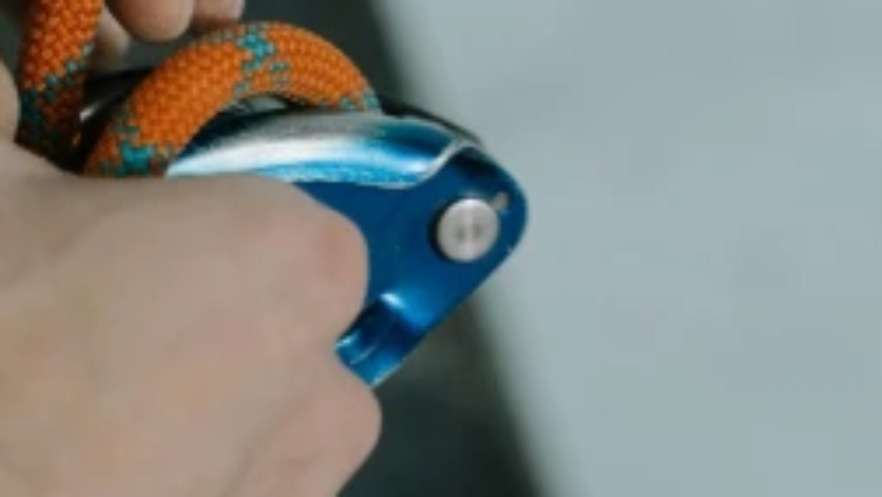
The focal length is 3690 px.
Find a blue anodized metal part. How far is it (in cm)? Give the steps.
Position in the image: (390, 204)
Edges: (229, 113), (491, 278)
Size in pixels = √((491 − 229)² + (278 − 113)²) = 310 px
True size ≈ 4.6 cm
Depth = focal length × true size / size in pixels = 3690 × 4.6 / 310 = 54.8 cm
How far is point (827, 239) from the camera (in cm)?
68.1
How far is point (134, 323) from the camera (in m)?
0.474
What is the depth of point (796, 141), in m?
0.685
